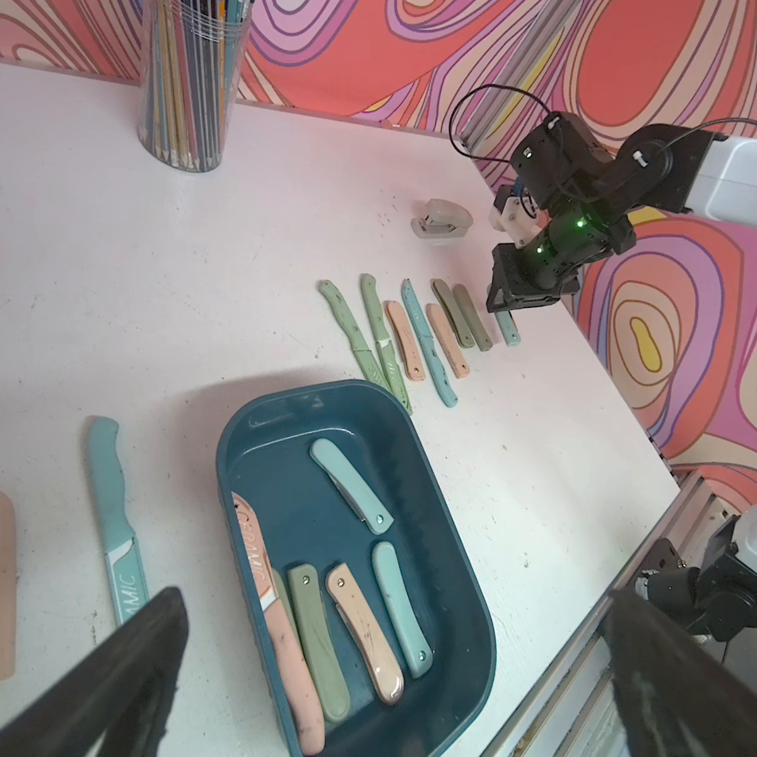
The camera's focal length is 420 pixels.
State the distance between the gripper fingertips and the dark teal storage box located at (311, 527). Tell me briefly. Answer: Estimated at 262 millimetres.
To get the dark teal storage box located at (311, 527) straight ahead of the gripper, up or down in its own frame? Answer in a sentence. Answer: The gripper should go down.
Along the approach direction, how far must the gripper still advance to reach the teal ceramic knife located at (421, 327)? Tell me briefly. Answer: Roughly 418 millimetres ahead of the tips.
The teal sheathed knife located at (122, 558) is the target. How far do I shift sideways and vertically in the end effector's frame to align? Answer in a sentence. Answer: Shift 174 millimetres left and 137 millimetres down.
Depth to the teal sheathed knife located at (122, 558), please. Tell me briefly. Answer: Depth: 274 millimetres.
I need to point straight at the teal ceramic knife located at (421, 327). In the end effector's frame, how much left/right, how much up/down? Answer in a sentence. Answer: You'd move 36 millimetres right and 98 millimetres down.
